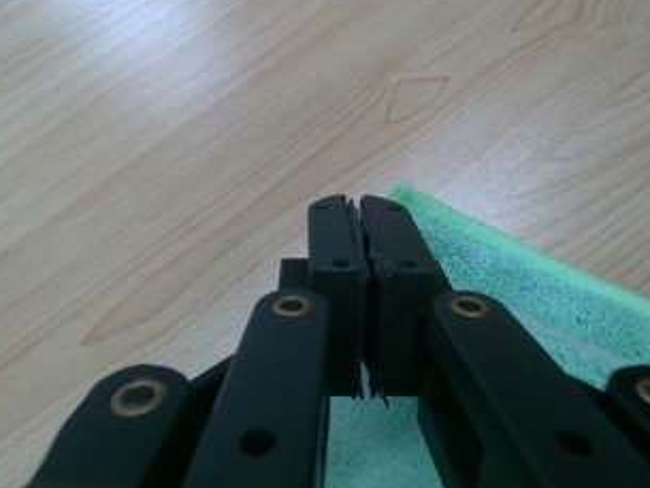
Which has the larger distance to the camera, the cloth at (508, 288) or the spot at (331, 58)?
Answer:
The spot at (331, 58) is the more distant one.
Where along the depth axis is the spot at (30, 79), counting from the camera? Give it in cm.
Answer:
About 18.7 cm.
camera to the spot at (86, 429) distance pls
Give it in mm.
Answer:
It's roughly 55 mm from the lens.
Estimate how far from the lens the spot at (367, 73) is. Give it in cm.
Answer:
About 17.9 cm from the camera.
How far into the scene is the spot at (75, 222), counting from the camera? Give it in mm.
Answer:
About 158 mm.
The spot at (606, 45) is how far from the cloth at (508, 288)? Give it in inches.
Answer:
approx 4.7 in
